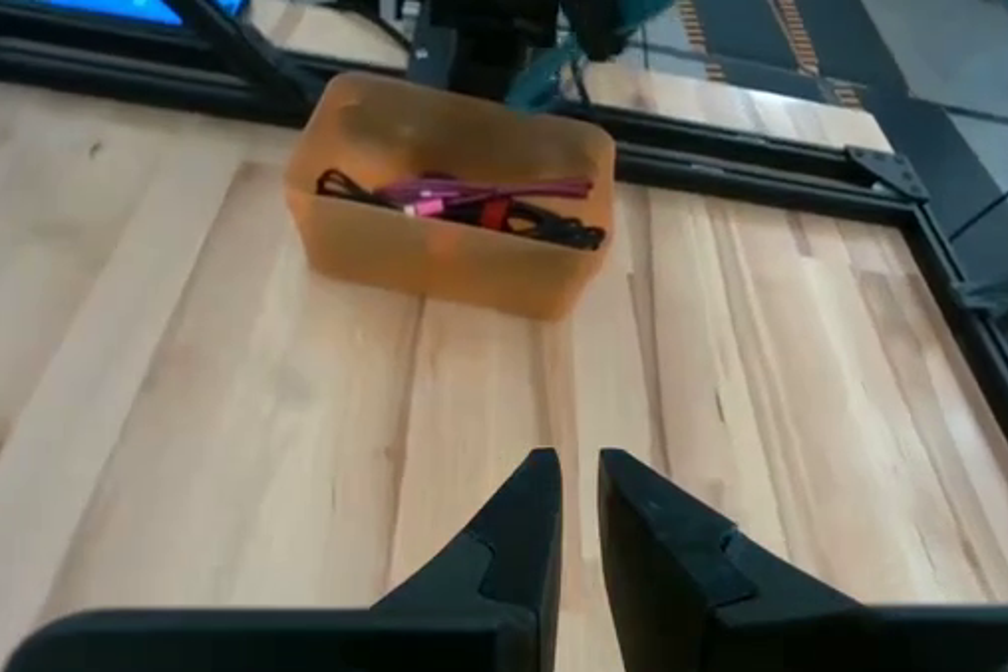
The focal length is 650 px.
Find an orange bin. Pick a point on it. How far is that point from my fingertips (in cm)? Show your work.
Where the fingertips would meet: pixel (585, 473), depth ≈ 10.9 cm
Orange bin: pixel (394, 130), depth ≈ 44.3 cm
Forward = object depth − fingertip depth = 44.3 − 10.9 = 33.4 cm
Right of the fingertips ≈ -9.9 cm
Down from the fingertips ≈ -17.9 cm
Total distance = √(forward² + right² + down²) = √(33.4² + (-9.9)² + (-17.9)²) = 39.2 cm
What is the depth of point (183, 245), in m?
0.39
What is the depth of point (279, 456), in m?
0.32
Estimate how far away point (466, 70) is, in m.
0.44
